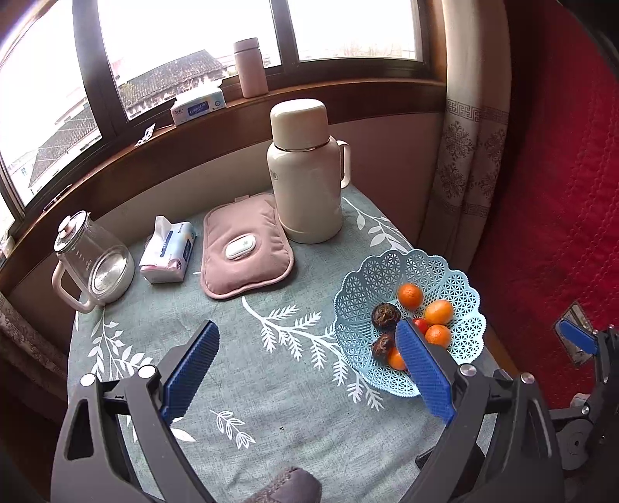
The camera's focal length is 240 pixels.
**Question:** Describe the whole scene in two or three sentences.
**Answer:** A table covered with a grey-green, leaf-patterned cloth stands by a window, holding a glass pitcher, a tissue pack, a pink cushioned pouch, a cream vacuum jug and a light blue openwork basket of fruit. More items sit on the wooden windowsill, including a pink bottle, and a curtain and a red quilted surface are on the right. Dark gripper arms with blue pads reach in from the bottom of the frame.

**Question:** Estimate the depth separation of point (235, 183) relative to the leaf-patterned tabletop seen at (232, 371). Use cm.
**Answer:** 26.5 cm

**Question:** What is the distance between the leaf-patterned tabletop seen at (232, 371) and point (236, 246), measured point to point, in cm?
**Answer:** 21.4 cm

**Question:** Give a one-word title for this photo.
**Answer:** Tabletop

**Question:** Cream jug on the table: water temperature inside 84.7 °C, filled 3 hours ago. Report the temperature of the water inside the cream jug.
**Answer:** 84.7 °C

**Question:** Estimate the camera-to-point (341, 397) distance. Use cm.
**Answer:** 26.9 cm

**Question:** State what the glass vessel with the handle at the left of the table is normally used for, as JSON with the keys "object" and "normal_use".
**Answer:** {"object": "glass pitcher or kettle with a handle", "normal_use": "holding and pouring water or other drinks"}

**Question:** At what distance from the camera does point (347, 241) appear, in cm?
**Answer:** 44.2 cm

